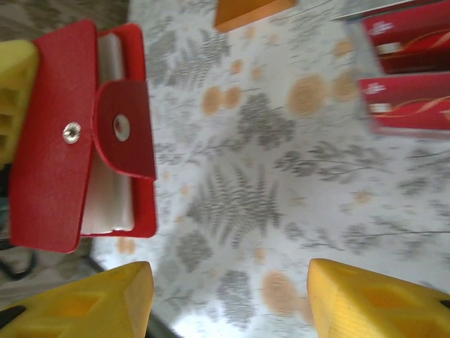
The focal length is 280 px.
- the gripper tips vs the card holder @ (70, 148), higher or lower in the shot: lower
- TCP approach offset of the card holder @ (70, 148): 4.5 centimetres
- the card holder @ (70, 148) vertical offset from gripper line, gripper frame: 2.8 centimetres up
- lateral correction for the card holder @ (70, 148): left
